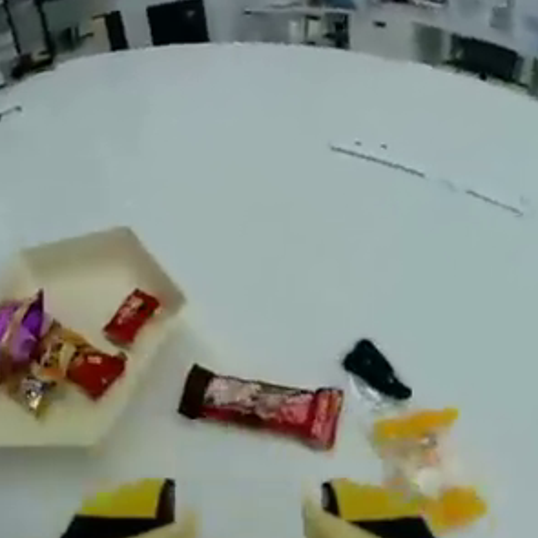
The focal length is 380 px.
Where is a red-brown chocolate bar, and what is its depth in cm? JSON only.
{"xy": [300, 413], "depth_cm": 21.7}
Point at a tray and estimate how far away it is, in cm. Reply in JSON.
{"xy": [84, 274], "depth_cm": 32.3}
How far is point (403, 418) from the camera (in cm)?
20.5
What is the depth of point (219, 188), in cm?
40.0
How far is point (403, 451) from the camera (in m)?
0.193
